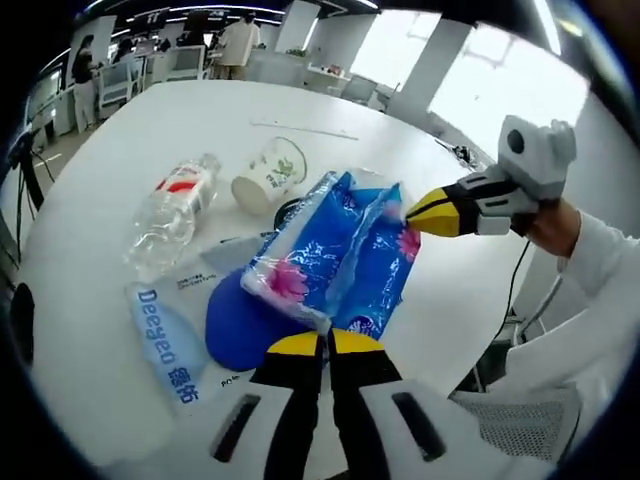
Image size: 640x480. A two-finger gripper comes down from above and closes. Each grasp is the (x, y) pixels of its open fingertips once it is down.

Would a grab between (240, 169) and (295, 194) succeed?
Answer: Yes

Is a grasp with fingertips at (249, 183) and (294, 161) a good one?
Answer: No

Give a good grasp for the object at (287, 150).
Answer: [[249, 160], [301, 185]]

